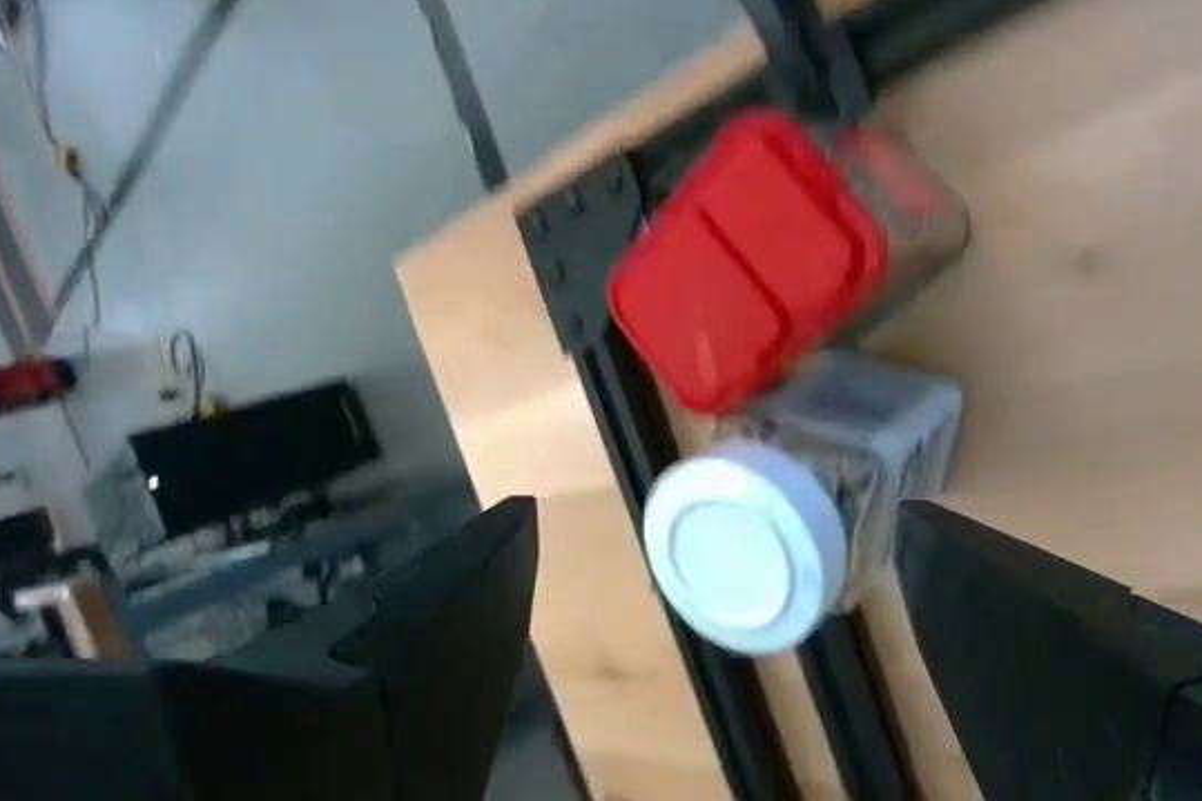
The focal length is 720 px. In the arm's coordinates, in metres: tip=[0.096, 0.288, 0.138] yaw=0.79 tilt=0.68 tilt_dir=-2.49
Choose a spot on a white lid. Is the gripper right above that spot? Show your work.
White lid: pixel (745, 545)
Spot straight below the gripper: (858, 434)
Error right in the image ≈ -0.011 m
Error up in the image ≈ -0.020 m
Image right, in the arm's axes = (cos(yaw), sin(yaw)) = (cos(0.79), sin(0.79)) = (0.704, 0.710)
Image up, in the arm's axes = (-sin(yaw), cos(yaw)) = (-0.710, 0.704)
Move = error right × image right + error up × image up = -0.011 × (0.704, 0.710) + (-0.020) × (-0.710, 0.704) = (0.006, -0.022) m
New position = tip + move = (0.096, 0.288) + (0.006, -0.022) = (0.102, 0.266) m
Distance to move = √(0.006² + (-0.022)²) = 0.023 m
Lined up (within 0.02 m)? 0.023 ≥ 0.02, so no
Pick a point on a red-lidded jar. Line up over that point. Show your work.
Red-lidded jar: pixel (745, 246)
Spot straight below the gripper: (858, 434)
Error right in the image ≈ -0.027 m
Error up in the image ≈ 0.040 m
Image right, in the arm's axes = (cos(yaw), sin(yaw)) = (cos(0.79), sin(0.79)) = (0.704, 0.710)
Image up, in the arm's axes = (-sin(yaw), cos(yaw)) = (-0.710, 0.704)
Move = error right × image right + error up × image up = -0.027 × (0.704, 0.710) + 0.040 × (-0.710, 0.704) = (-0.047, 0.009) m
New position = tip + move = (0.096, 0.288) + (-0.047, 0.009) = (0.049, 0.297) m
Distance to move = √((-0.047)² + 0.009²) = 0.048 m
Lined up to begin with (within 0.02 m)? 0.048 ≥ 0.02, so no
